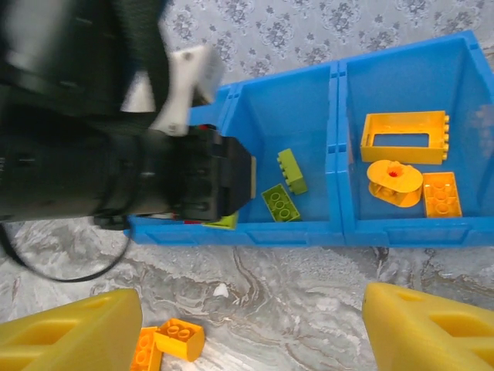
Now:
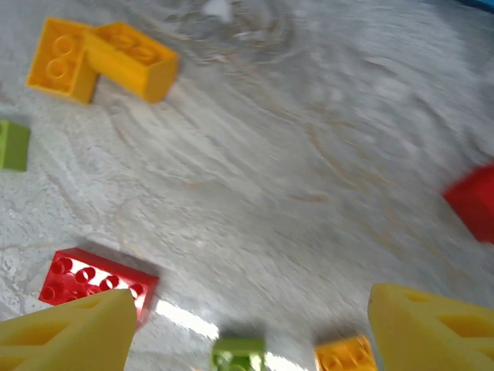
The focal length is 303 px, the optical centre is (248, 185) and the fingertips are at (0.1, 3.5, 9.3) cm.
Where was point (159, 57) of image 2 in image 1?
[193, 331]
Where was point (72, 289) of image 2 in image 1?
out of view
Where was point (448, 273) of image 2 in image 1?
out of view
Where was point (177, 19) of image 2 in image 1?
[201, 304]
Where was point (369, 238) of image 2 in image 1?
out of view
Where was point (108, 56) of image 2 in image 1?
[166, 342]
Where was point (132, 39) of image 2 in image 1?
[178, 326]
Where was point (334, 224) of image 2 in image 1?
out of view
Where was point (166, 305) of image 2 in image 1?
out of view
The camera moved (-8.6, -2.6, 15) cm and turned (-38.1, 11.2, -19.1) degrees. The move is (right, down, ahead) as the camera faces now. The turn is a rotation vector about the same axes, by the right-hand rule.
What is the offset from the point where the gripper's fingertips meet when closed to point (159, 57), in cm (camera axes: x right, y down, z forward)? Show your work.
Match in image 1: (193, 331)
Lens distortion: small
Corrected for the turn = (193, 331) rotated by (38.1, -11.2, 19.1) degrees = (122, 87)
Shift in x = 122 - 159 = -37 px
Pixels from centre = 122 - 248 = -126 px
Depth = (focal length * move right - pixels from centre * move ahead) / shift = (303 * (-8.6) - (-126) * 15) / (-37) = (-2605.8 - (-1890)) / (-37) = -715.8 / (-37) = 19.3 cm
Right of the camera ~ -5.6 cm
Down from the camera ~ -8.3 cm
Offset = (right, down, depth) - fingertips = (-5.6, -8.3, 19.3) - (0.1, 3.5, 9.3) = (-5.7, -11.8, 10.0) cm
Between the fingers? no
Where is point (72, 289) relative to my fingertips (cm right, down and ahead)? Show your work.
Match in image 1: out of view, so can't triangulate
Depth ~ 18.2 cm
Right of the camera = (x - centre x) * depth / focal length = (72 - 248) * 18.2 / 303 = -10.6 cm
Down from the camera = (y - centre y) * depth / focal length = (289 - 185) * 18.2 / 303 = 6.2 cm
Offset = (right, down, depth) - fingertips = (-10.6, 6.2, 18.2) - (0.1, 3.5, 9.3) = (-10.7, 2.7, 8.9) cm
Between the fingers? no
